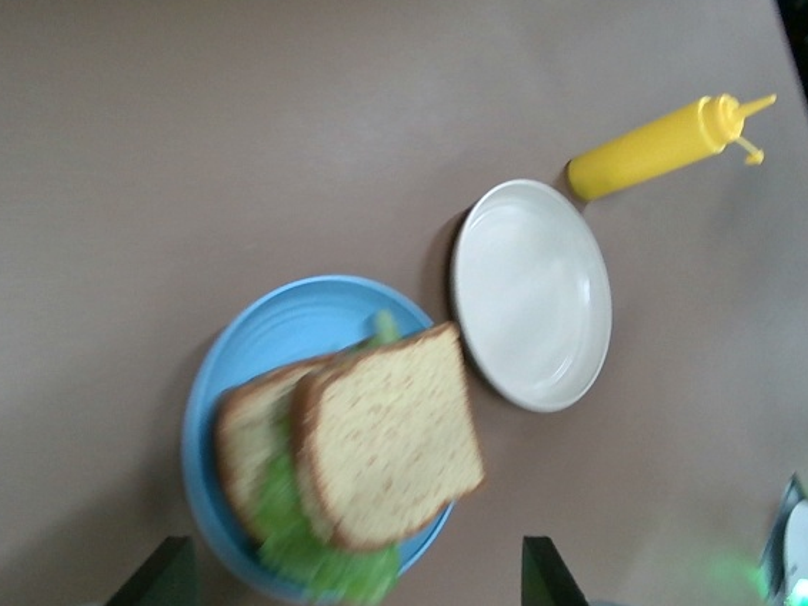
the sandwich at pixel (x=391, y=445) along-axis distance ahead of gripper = 15.2 cm
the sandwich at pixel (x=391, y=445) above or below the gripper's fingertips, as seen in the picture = above
